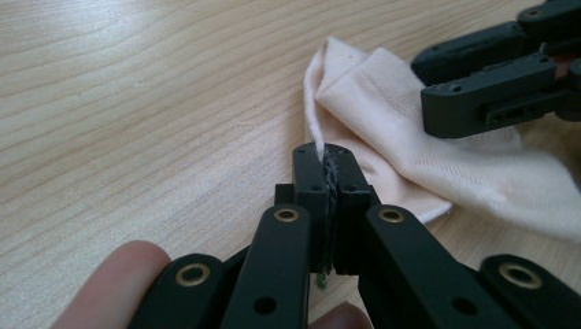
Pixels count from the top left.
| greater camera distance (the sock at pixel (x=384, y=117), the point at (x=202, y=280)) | sock at pixel (x=384, y=117) |
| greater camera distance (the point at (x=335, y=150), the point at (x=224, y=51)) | point at (x=224, y=51) |
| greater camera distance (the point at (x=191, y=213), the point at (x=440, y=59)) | point at (x=440, y=59) |
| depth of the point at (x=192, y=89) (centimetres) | 12 |
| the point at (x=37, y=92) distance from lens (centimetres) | 10 |
